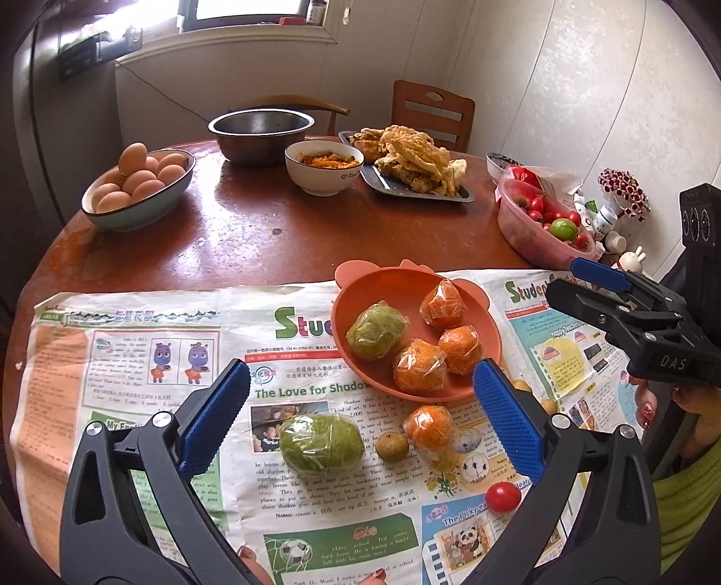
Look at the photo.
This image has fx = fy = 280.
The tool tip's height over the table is 9 centimeters.
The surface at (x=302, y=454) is 4 centimeters above the table.
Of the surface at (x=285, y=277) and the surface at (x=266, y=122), the surface at (x=285, y=277) is lower.
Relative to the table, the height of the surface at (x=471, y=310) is 2 centimeters.
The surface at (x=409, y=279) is 2 centimeters above the table.
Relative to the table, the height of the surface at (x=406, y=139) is 8 centimeters.
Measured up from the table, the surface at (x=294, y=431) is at 3 centimeters.
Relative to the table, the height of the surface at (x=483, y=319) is 2 centimeters.
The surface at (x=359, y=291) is 2 centimeters above the table.
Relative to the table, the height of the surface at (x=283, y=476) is 0 centimeters.
